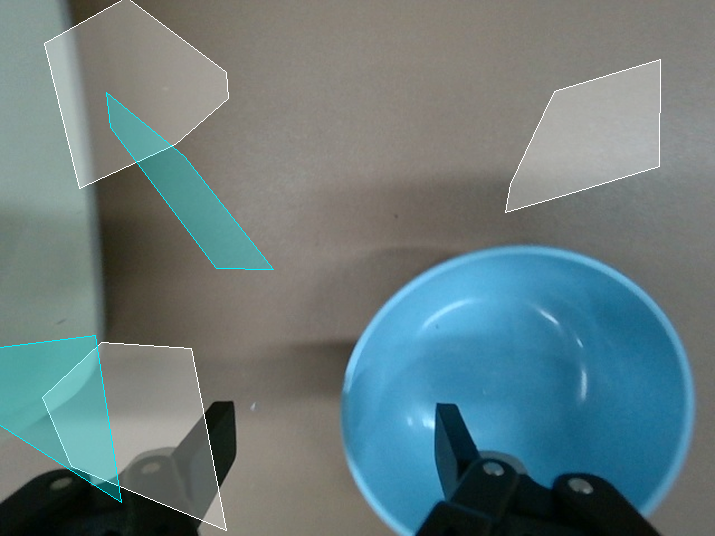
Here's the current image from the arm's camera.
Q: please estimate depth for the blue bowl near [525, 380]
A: approx. 20.7 cm
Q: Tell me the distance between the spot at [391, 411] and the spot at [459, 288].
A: approx. 6.6 cm
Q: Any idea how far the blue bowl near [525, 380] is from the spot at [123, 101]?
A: approx. 23.1 cm
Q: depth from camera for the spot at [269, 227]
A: approx. 20.8 cm
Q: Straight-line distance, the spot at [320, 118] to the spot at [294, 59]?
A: approx. 2.8 cm
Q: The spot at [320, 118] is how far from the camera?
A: approx. 20.0 cm
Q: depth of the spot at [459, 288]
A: approx. 19.8 cm
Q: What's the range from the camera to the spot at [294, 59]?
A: approx. 19.6 cm
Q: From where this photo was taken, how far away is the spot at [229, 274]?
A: approx. 21.3 cm
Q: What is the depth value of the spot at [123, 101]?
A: approx. 20.0 cm
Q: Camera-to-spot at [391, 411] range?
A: approx. 20.2 cm
